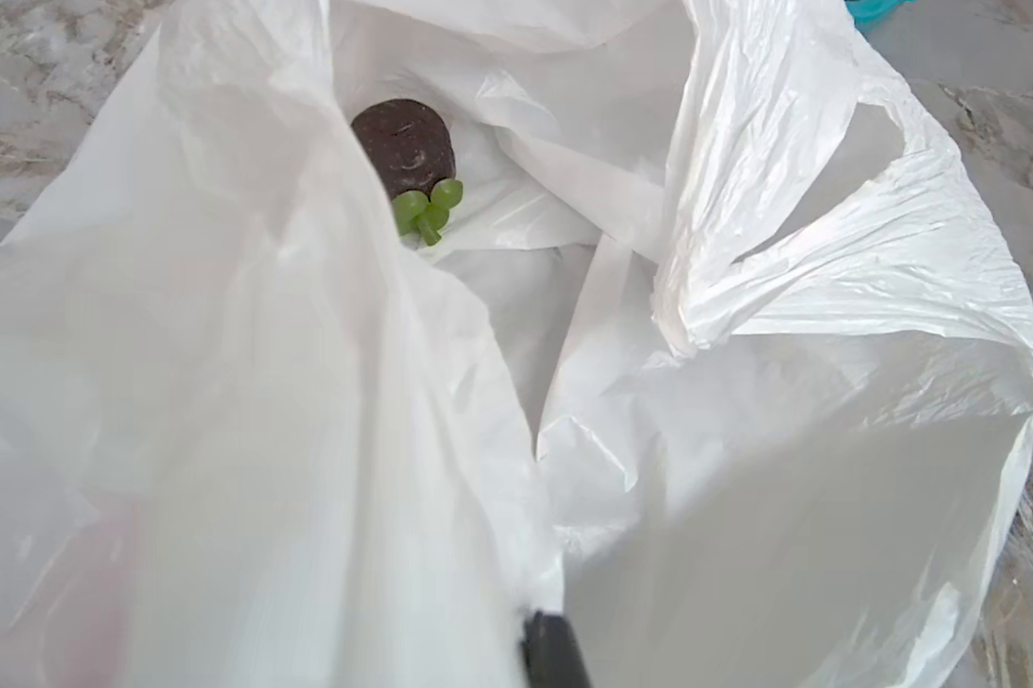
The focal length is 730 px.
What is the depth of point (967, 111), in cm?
53.7
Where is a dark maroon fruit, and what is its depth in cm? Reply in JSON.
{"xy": [401, 131], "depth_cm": 37.4}
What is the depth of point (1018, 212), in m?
0.487
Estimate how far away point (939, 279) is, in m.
0.202
